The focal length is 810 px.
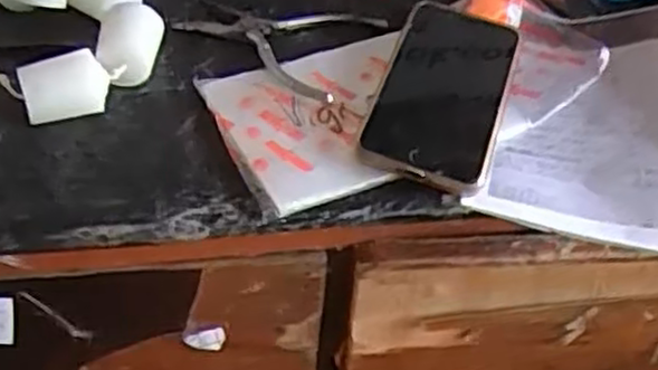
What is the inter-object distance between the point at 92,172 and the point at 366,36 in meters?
0.22

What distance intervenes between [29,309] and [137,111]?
0.426 feet

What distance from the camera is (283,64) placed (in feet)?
1.73

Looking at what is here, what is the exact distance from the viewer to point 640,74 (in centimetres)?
53.5

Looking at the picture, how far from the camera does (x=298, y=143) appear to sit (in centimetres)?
47.8

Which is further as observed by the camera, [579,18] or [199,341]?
[579,18]

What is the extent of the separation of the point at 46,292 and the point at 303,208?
0.15 metres

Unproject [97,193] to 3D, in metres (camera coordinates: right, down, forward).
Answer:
(-0.126, 0.004, 0.446)

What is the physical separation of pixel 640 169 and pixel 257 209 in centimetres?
23.0

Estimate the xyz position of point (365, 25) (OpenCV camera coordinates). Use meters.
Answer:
(0.026, -0.114, 0.570)

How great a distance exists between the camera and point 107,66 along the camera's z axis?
0.49 m

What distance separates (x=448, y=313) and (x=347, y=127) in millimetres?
129

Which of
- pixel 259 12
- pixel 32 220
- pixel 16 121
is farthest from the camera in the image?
pixel 259 12

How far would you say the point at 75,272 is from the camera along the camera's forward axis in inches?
17.79

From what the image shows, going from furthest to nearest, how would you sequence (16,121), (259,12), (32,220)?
(259,12), (16,121), (32,220)

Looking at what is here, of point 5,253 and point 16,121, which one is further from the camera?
point 16,121

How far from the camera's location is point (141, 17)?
0.51 metres

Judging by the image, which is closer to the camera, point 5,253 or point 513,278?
point 5,253

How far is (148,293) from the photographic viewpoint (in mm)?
473

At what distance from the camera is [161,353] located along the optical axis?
504 millimetres

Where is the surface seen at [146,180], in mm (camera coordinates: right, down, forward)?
(-101, -3, 454)

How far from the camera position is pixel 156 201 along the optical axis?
442 mm

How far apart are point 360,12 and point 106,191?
0.767 ft
